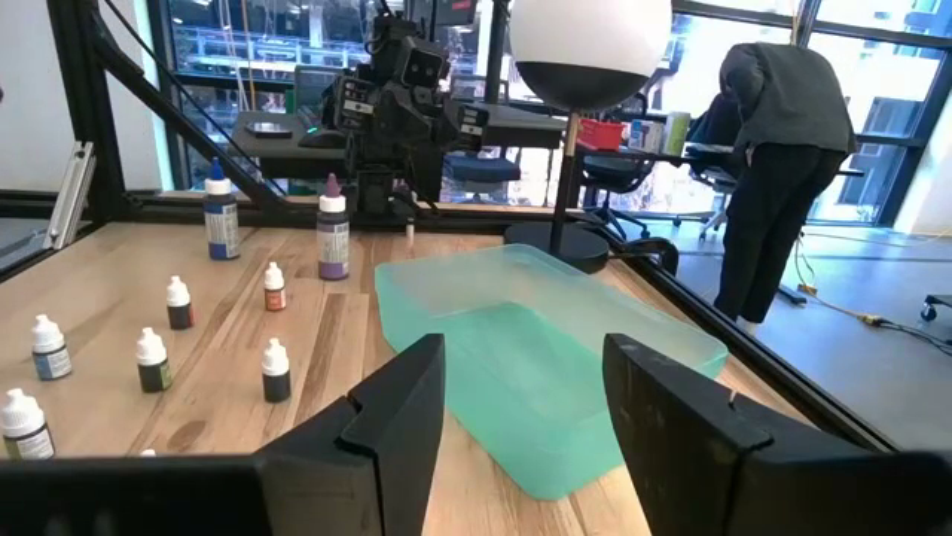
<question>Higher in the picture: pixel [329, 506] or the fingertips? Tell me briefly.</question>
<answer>The fingertips are higher in the picture.</answer>
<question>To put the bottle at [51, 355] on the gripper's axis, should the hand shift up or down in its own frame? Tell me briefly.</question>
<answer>The gripper should go down.</answer>
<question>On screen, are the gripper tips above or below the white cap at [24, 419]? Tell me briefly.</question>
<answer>The gripper tips appear above the white cap at [24, 419] in the image.</answer>
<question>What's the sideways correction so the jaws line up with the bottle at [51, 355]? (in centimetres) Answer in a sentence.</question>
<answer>The off-center distance of the bottle at [51, 355] from the gripper centerline is 32.4 cm to the left.</answer>
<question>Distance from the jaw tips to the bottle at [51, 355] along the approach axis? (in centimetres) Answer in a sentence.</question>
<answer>Along the gripper's pointing direction, the bottle at [51, 355] lies ahead of the fingertips by 20.7 cm.</answer>
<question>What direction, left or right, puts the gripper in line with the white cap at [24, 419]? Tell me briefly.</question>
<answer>The white cap at [24, 419] lies to the gripper's left.</answer>
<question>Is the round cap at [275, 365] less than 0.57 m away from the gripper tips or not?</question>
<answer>yes</answer>
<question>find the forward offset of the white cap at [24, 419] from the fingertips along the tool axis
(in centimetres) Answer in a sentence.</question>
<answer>Measured along the approach axis, the fingertips are short of the white cap at [24, 419] by 12.9 cm.</answer>
